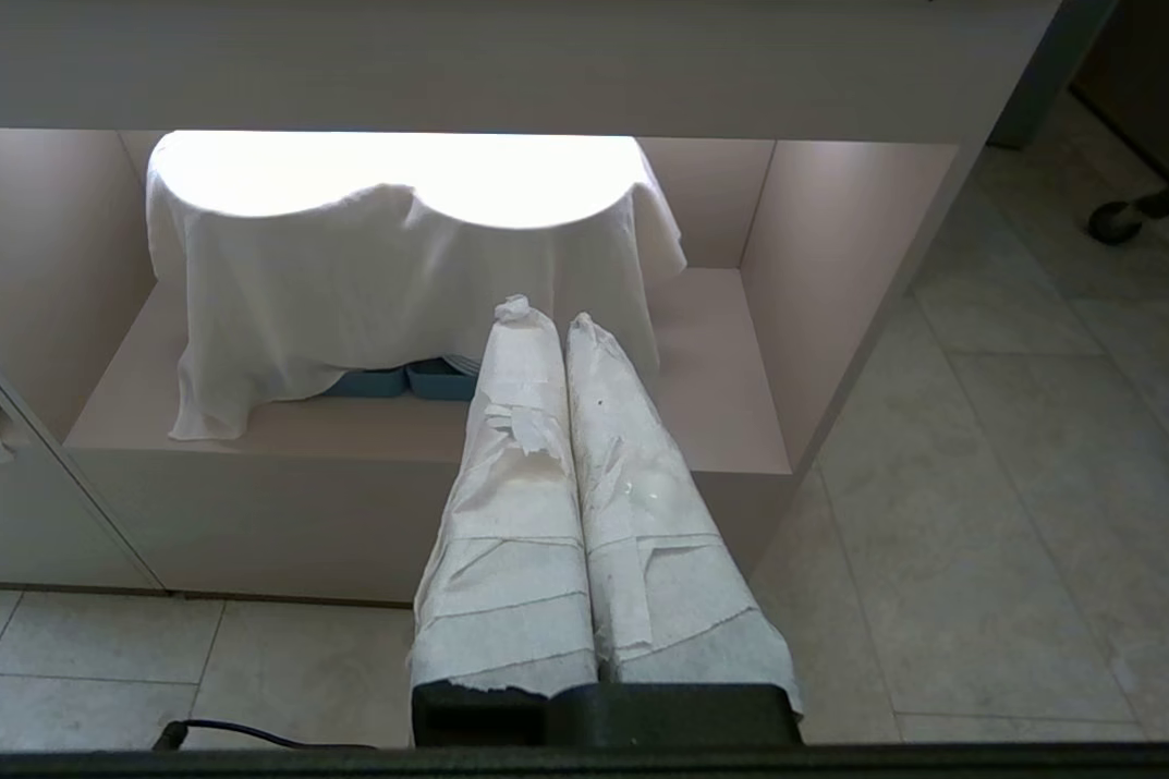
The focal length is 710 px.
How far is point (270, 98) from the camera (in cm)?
46.2
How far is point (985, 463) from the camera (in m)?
1.25
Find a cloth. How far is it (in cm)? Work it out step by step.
Pixel: (344, 243)
Endpoints: (182, 287), (677, 231)
Size in pixels = √((677 − 182)² + (287 − 231)²) = 498 px
Physical size ≈ 51.8 cm
Depth = focal length × physical size / size in pixels = 710 × 51.8 / 498 = 73.9 cm
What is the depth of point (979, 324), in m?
1.45
